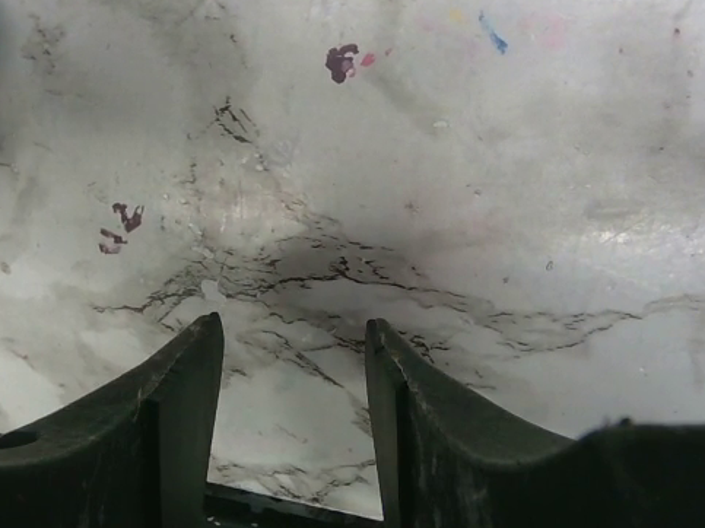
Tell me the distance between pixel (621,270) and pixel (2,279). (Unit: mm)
191 mm
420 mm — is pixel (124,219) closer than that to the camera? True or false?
true
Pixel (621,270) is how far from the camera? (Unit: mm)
146 mm.
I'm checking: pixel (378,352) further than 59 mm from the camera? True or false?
true
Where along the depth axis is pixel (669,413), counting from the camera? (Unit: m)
Roughly 0.155 m.
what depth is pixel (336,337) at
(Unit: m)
Depth: 0.168 m.
